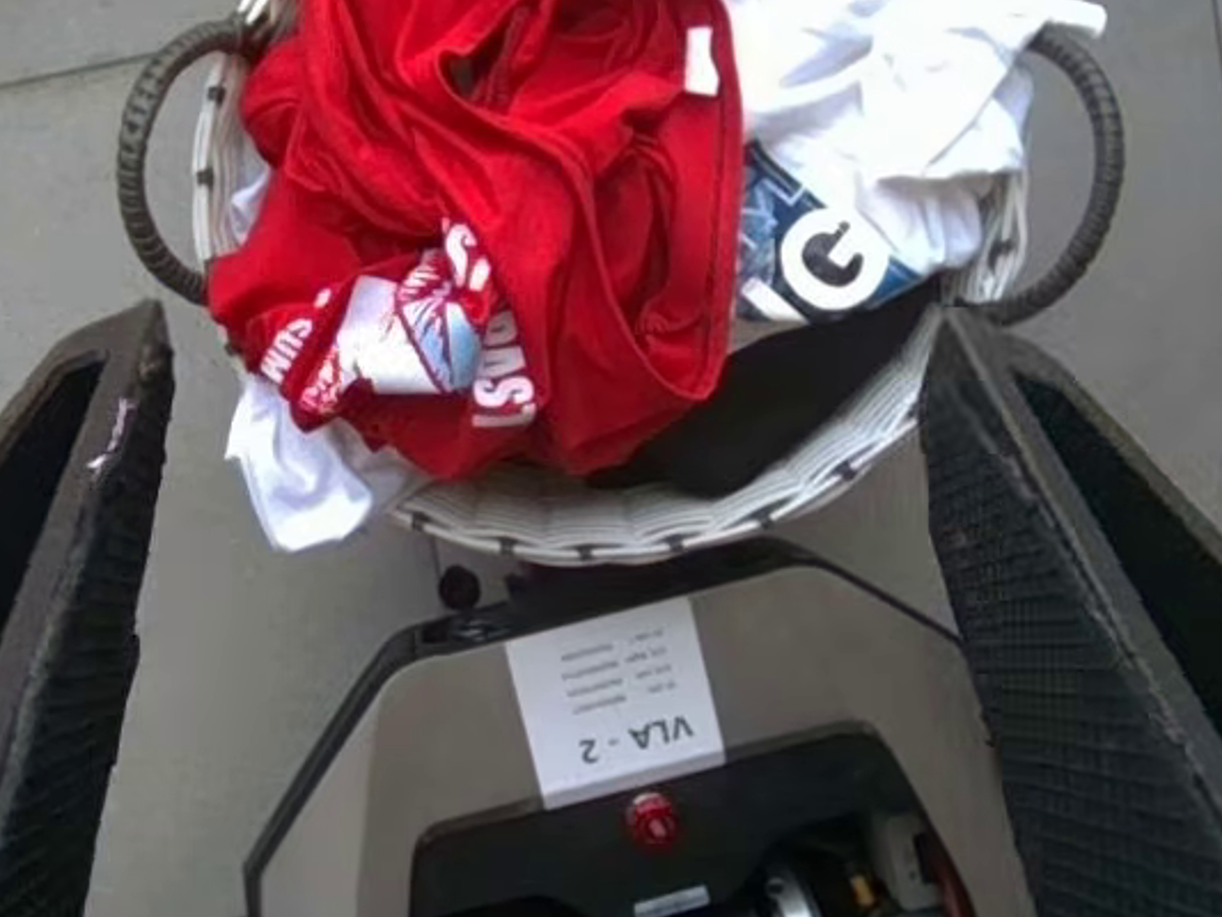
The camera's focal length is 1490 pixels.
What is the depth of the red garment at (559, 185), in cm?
65.8
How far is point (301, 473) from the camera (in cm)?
69.1
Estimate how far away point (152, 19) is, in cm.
104.2
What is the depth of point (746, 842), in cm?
82.7
